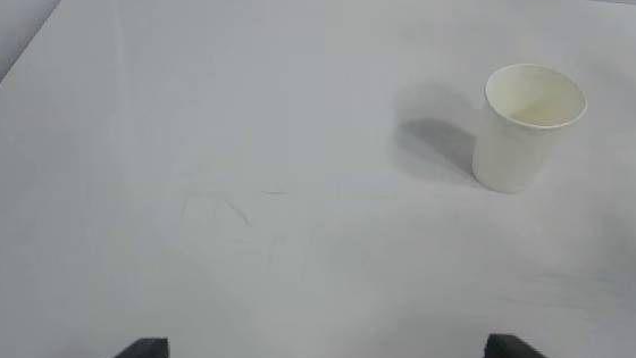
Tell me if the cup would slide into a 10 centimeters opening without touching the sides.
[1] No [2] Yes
2
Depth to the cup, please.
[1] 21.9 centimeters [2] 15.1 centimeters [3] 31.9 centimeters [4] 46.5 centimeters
4
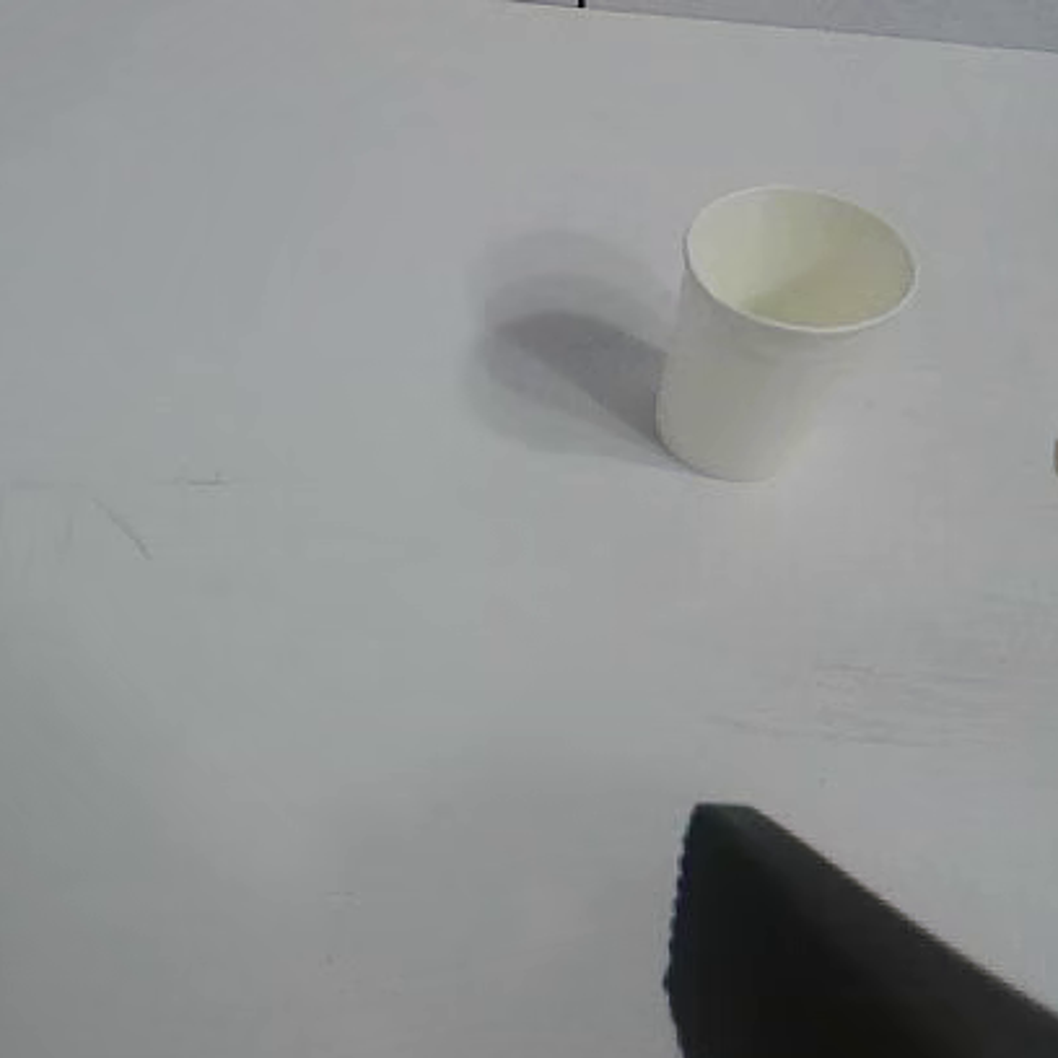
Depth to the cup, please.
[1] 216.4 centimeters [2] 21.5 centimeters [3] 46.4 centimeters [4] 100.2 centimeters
3
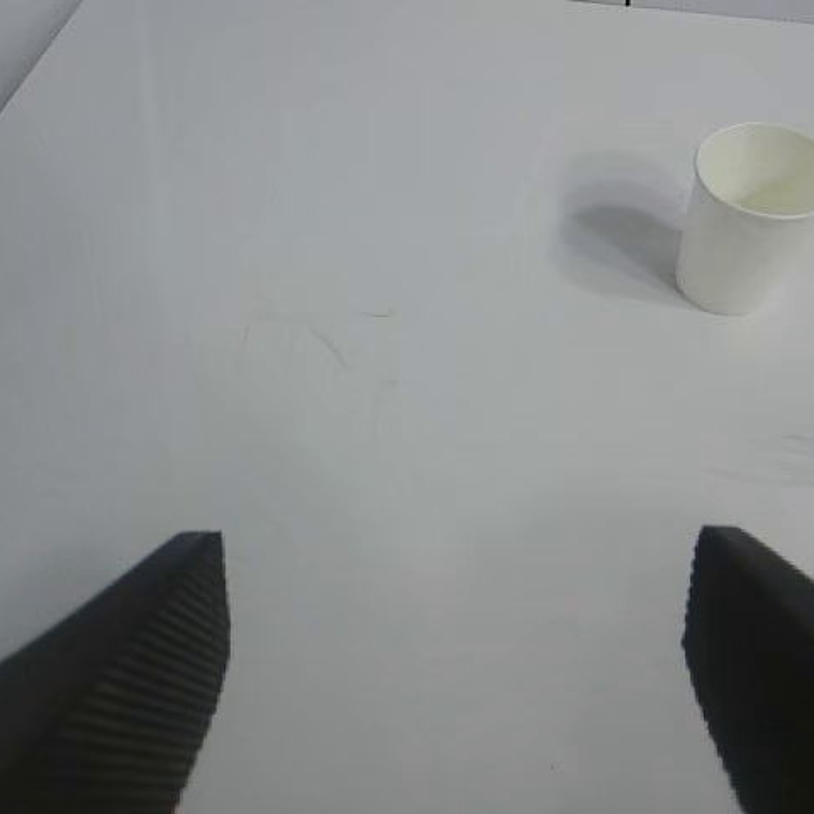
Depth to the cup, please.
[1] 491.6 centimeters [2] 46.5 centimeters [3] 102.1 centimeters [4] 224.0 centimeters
2
